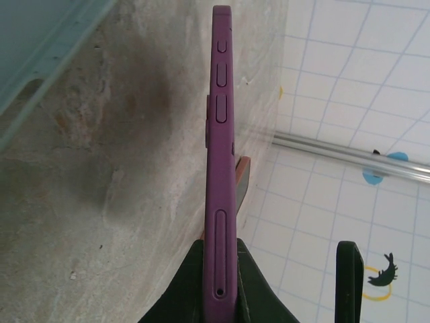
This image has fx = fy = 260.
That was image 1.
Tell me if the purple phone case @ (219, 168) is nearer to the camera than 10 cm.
yes

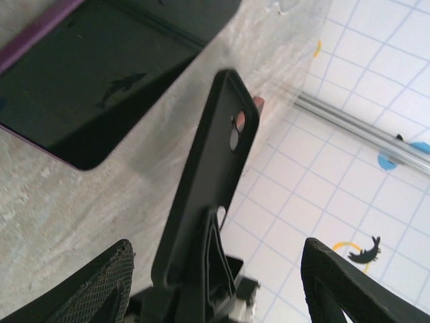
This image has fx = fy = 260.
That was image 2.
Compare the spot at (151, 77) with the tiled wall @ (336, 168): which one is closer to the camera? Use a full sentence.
Comparing the spot at (151, 77) with the tiled wall @ (336, 168), the nearer to the camera is the spot at (151, 77).

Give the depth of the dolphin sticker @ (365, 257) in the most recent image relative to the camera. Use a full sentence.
The depth at the dolphin sticker @ (365, 257) in the most recent image is 58.1 cm.

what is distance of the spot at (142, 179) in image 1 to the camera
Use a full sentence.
Along the camera's viewing axis, the spot at (142, 179) in image 1 is 13.8 cm out.

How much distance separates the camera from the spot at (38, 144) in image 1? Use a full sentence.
The depth of the spot at (38, 144) in image 1 is 7.8 cm.

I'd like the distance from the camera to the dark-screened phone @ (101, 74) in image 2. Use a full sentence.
The camera is separated from the dark-screened phone @ (101, 74) in image 2 by 11.2 cm.

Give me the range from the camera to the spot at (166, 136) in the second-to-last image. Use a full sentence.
The range from the camera to the spot at (166, 136) in the second-to-last image is 15.0 cm.

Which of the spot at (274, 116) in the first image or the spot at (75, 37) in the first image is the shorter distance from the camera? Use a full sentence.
Between the spot at (274, 116) in the first image and the spot at (75, 37) in the first image, the one closer to the camera is the spot at (75, 37) in the first image.

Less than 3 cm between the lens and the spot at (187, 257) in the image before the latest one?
no

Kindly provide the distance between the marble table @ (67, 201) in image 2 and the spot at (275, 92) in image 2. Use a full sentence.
In the real scene, the marble table @ (67, 201) in image 2 and the spot at (275, 92) in image 2 are separated by 36.2 cm, point to point.

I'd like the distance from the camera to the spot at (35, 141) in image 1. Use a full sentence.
The distance between the lens and the spot at (35, 141) in image 1 is 7.6 cm.

